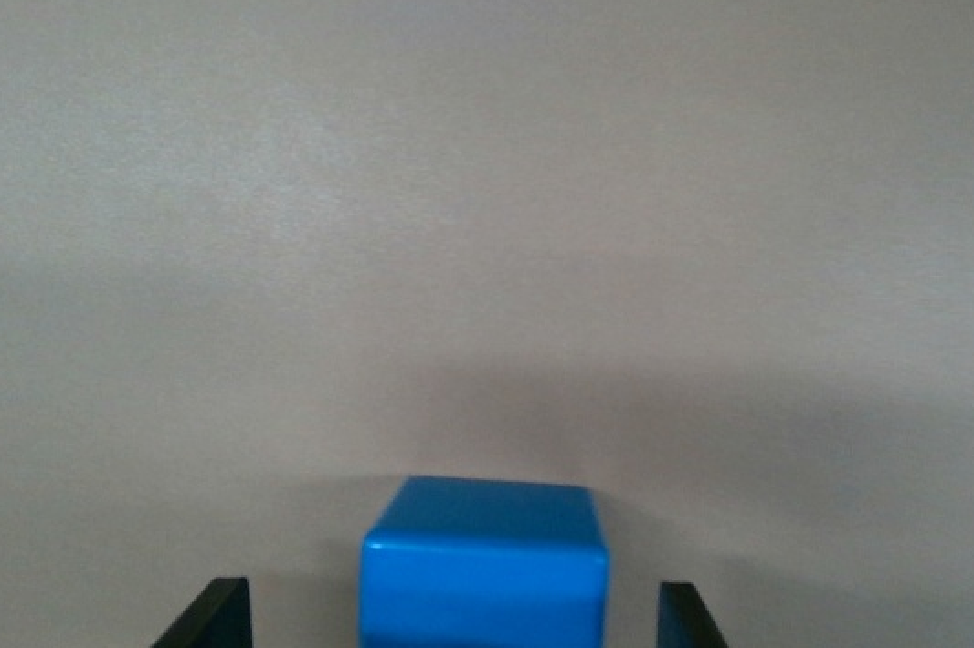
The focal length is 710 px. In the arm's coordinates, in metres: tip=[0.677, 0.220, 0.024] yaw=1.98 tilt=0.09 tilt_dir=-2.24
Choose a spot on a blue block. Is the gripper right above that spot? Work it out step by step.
Blue block: at (481, 621)
Going straight down, the gripper lands at: (462, 601)
Offset right in the picture ≈ 0.006 m
Offset up in the picture ≈ 0.004 m
Picture right, in the arm's axes = (cos(yaw), sin(yaw)) = (cos(1.98), sin(1.98)) = (-0.398, 0.917)
Picture up, in the arm's axes = (-sin(yaw), cos(yaw)) = (-0.917, -0.398)
Move = offset right × picture right + offset up × picture up = 0.006 × (-0.398, 0.917) + 0.004 × (-0.917, -0.398) = (-0.006, 0.004) m
New position = tip + move = (0.677, 0.220) + (-0.006, 0.004) = (0.671, 0.224) m
Distance to move = √((-0.006)² + 0.004²) = 0.007 m
Lined up (within 0.02 m)? 0.007 < 0.02, so yes
